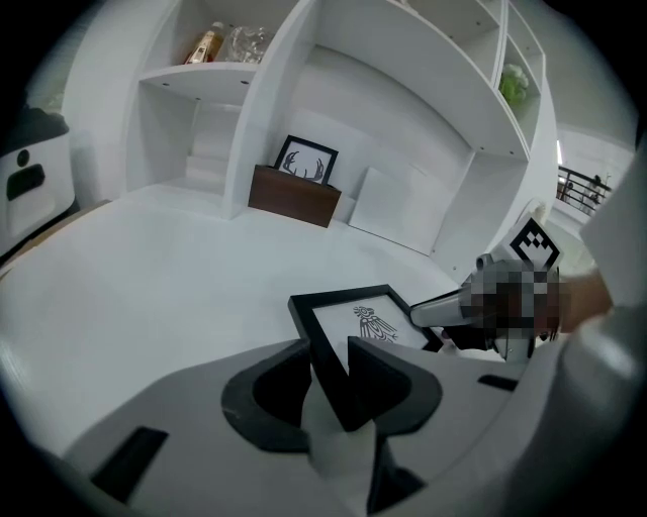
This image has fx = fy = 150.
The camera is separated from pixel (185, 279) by 12 cm.
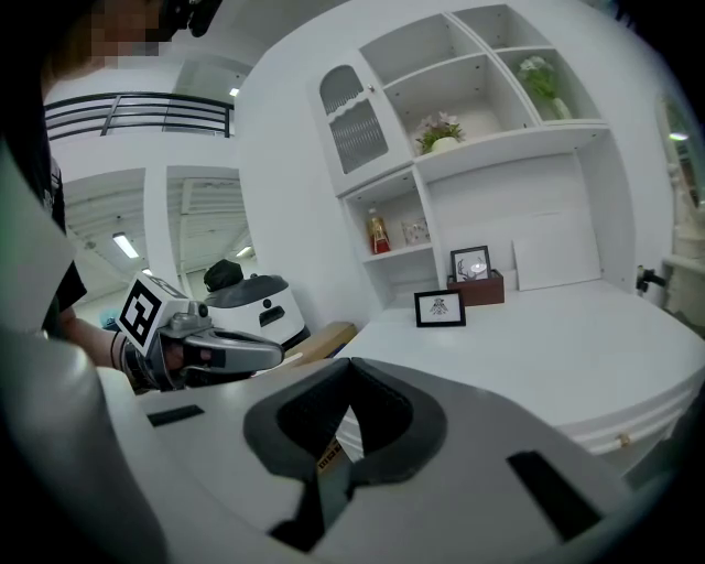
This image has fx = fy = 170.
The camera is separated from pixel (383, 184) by 52 cm.
